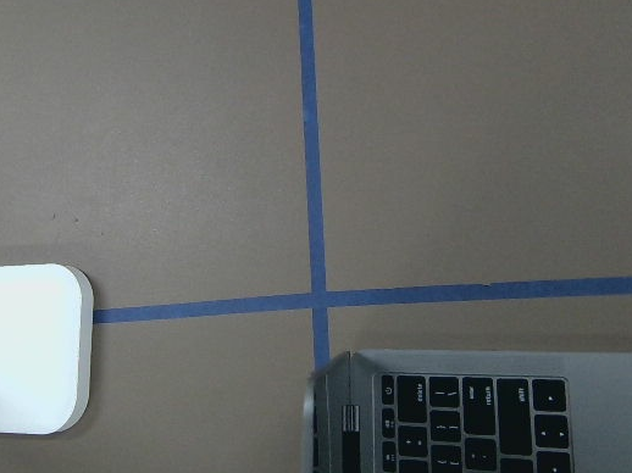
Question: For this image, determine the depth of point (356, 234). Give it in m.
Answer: 0.370

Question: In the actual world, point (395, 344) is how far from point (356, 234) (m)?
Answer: 0.074

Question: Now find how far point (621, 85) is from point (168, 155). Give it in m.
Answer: 0.299

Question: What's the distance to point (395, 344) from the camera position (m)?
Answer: 0.353

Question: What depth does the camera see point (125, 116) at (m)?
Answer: 0.429

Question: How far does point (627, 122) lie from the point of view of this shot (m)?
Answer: 0.343

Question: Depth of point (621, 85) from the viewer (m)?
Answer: 0.347

